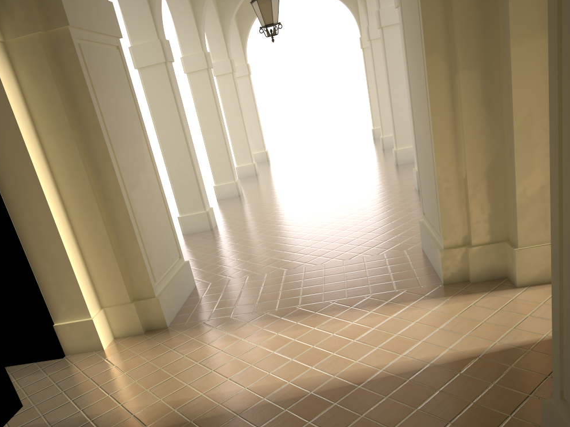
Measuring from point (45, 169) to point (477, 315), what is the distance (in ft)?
16.4

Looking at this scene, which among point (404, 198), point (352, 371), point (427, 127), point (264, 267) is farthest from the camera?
point (404, 198)

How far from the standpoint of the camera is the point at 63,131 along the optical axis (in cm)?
582

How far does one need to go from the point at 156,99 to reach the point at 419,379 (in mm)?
8702

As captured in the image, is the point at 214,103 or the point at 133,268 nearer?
the point at 133,268

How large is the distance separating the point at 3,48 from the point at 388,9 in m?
10.5

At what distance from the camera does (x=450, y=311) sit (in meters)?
5.20

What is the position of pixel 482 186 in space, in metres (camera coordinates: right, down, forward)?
(2.16, -0.28, 5.58)

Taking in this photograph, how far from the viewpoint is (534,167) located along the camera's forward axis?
17.1 feet

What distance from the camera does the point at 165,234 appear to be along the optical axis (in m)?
7.12

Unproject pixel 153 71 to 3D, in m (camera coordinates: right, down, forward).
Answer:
(-2.69, -2.88, 10.83)

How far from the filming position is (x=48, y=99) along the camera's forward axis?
5749 mm

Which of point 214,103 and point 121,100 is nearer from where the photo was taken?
point 121,100

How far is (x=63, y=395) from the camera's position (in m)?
5.09

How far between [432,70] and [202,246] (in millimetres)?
6067

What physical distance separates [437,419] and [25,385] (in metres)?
4.60

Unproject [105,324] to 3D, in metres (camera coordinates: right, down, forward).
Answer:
(-2.29, 1.40, 6.22)

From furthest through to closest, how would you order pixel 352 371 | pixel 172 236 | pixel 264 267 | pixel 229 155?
pixel 229 155 → pixel 264 267 → pixel 172 236 → pixel 352 371

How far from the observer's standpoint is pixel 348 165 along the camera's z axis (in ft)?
54.0

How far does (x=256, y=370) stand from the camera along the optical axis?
4.80 m

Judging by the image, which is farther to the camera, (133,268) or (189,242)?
(189,242)

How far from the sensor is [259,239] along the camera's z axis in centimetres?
975

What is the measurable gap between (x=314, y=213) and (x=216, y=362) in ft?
20.3
